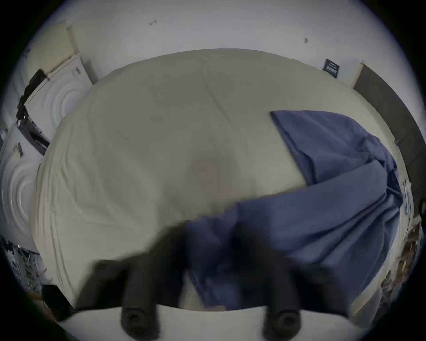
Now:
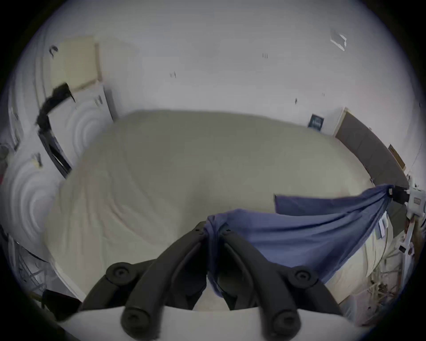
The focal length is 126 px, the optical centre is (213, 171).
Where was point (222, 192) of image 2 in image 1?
[206, 108]
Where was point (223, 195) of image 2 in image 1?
[209, 112]
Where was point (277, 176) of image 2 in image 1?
[301, 97]
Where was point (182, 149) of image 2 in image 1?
[156, 77]
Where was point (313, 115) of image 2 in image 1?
[327, 60]
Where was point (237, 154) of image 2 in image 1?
[235, 71]
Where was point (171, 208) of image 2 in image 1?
[116, 145]
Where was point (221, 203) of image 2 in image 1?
[203, 122]
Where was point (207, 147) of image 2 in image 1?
[190, 69]
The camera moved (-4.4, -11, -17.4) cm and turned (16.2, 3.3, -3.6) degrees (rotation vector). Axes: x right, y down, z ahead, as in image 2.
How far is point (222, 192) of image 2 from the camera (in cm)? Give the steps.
Match in image 1: (206, 108)
Lens distortion: too large to triangulate
Depth ≈ 37.5 cm
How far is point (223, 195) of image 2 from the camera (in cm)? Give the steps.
Match in image 1: (209, 112)
Lens distortion: too large to triangulate
Depth ≈ 36.9 cm
